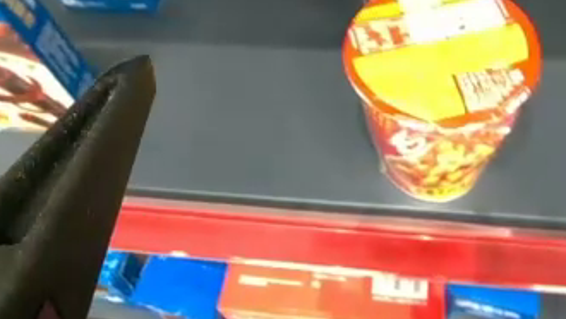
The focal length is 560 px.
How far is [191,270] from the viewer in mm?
721

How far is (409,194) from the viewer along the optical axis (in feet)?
1.130

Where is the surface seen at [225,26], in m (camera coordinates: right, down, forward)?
(-0.045, -0.107, 0.449)

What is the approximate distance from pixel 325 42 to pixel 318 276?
0.290 metres

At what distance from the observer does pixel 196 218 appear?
371 millimetres

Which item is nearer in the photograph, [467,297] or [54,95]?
[54,95]

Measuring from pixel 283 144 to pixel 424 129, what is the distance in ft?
0.483

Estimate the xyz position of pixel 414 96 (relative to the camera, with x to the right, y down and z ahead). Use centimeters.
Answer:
(6.1, -2.9, 25.1)

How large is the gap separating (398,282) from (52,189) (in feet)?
1.790

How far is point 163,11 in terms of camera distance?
0.470 metres

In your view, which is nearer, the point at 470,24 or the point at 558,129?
the point at 470,24

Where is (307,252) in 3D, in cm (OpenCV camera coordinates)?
(1.7, 6.0, 36.6)

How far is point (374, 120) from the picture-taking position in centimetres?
26.8

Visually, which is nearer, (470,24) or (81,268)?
(81,268)

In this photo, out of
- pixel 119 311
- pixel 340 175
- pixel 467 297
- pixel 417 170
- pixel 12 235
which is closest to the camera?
pixel 12 235

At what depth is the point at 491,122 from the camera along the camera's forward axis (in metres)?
0.243

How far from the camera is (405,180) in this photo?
32.6 cm

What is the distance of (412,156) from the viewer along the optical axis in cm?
28.9

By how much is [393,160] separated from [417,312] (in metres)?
0.327

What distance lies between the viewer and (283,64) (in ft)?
1.373

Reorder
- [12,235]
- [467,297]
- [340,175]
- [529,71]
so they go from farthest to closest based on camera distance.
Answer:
[467,297], [340,175], [529,71], [12,235]

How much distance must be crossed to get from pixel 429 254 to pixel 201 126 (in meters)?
0.178
